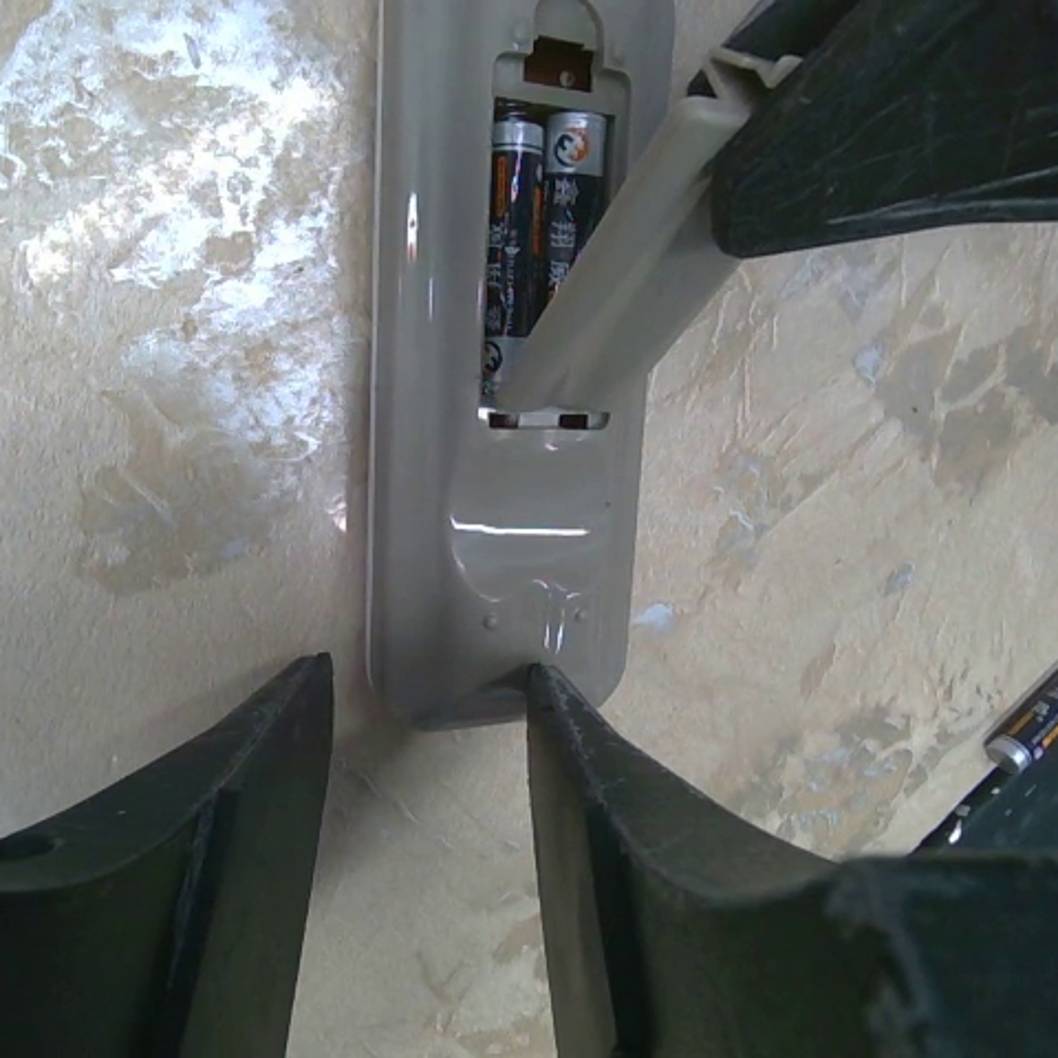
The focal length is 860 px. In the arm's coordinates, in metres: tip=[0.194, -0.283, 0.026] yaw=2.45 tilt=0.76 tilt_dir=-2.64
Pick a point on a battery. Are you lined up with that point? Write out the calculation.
Battery: pixel (1056, 704)
Going straight down, the gripper lands at: (427, 677)
Gap right in the image ≈ 0.184 m
Gap up in the image ≈ -0.033 m
Image right, in the arm's axes = (cos(yaw), sin(yaw)) = (cos(2.45), sin(2.45)) = (-0.770, 0.638)
Image up, in the arm's axes = (-sin(yaw), cos(yaw)) = (-0.638, -0.770)
Move = gap right × image right + gap up × image up = 0.184 × (-0.770, 0.638) + (-0.033) × (-0.638, -0.770) = (-0.121, 0.143) m
New position = tip + move = (0.194, -0.283) + (-0.121, 0.143) = (0.073, -0.140) m
Distance to move = √((-0.121)² + 0.143²) = 0.187 m
Lined up (within 0.02 m)? 0.187 ≥ 0.02, so no
